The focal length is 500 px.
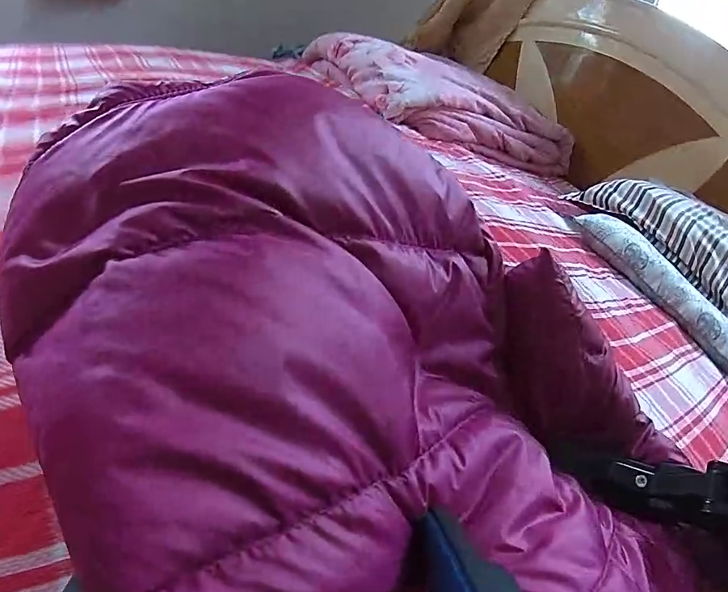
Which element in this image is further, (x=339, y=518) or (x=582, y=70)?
(x=582, y=70)

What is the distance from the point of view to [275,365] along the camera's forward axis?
0.10m

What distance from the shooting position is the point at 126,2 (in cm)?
154.7

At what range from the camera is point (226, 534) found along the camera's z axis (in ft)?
0.25

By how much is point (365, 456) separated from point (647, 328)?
1.947ft

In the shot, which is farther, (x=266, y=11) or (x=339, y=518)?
(x=266, y=11)

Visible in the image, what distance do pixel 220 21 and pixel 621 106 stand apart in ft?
5.14

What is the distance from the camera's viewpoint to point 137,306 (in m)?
0.09

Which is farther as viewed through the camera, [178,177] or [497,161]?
[497,161]

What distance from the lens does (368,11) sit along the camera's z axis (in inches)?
72.62

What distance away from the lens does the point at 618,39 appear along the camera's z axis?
1014 mm

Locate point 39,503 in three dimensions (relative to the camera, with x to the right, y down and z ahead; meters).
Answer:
(-0.097, 0.060, 0.117)

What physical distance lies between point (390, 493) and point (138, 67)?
100.6 cm

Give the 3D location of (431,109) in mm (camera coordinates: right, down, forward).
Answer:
(146, -384, 970)

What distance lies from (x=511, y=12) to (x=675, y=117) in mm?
570

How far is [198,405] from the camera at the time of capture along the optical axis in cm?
8.5

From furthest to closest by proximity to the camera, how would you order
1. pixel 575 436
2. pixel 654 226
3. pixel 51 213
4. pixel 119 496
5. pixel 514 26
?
pixel 514 26 > pixel 654 226 > pixel 575 436 > pixel 51 213 > pixel 119 496

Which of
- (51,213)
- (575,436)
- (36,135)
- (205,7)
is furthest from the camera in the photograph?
(205,7)

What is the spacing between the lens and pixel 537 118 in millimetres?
1112

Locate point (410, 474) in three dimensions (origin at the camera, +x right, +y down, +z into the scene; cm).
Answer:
(1.2, 4.1, 11.0)

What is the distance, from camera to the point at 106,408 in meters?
0.08

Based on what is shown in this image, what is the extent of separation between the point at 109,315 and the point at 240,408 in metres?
0.03

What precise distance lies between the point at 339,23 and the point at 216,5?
530 millimetres
